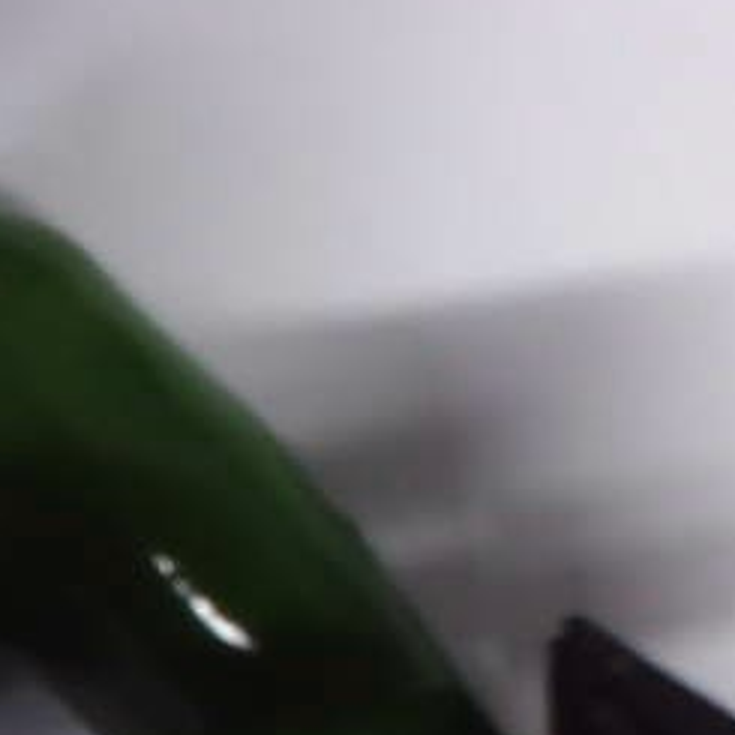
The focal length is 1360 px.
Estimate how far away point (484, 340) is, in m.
0.16
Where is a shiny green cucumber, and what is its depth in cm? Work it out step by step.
Pixel: (142, 577)
Opposite edges: (60, 696), (291, 456)
Size in pixels = sqrt((291 - 60)^2 + (696 - 456)^2) = 333 px
Real size: about 3.0 cm
Distance = focal length * real size / size in pixels = 1360 * 3.0 / 333 = 12.3 cm
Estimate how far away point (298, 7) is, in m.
0.16
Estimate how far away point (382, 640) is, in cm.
12.5
